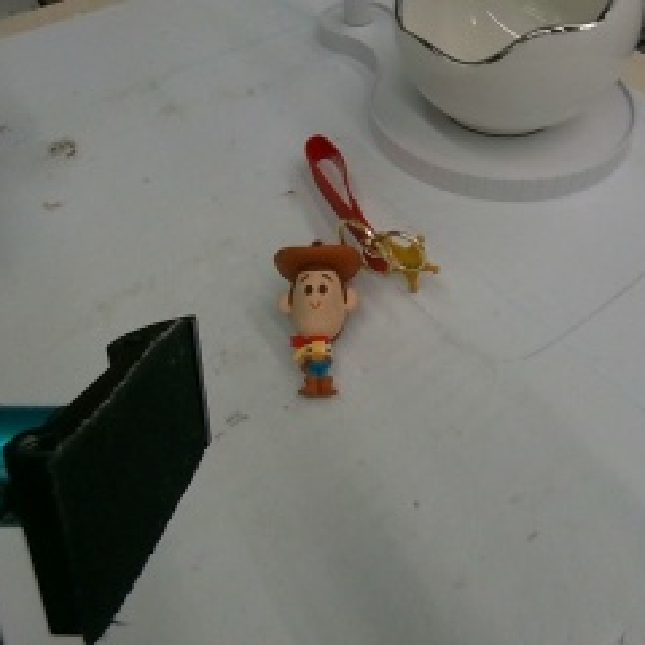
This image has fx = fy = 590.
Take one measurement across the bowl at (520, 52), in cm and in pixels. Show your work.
Real size ≈ 11.5 cm
Opposite edges: (404, 68), (622, 68)
Size in the image = 622 - 404 = 218 px
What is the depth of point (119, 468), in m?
0.072
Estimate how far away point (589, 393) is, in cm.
25.1
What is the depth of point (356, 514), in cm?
22.1
